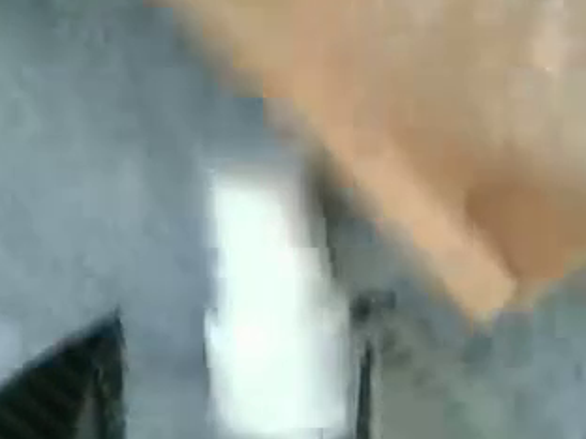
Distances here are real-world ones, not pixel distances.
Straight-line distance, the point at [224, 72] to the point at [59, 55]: 1.0 in.
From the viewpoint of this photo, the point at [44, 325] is 5.2 in away.
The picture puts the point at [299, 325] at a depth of 4.9 in.
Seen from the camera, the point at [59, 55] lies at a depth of 4.8 in.
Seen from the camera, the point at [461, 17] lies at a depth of 4.8 in.
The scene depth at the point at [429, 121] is 4.9 in.
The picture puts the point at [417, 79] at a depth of 4.8 in.
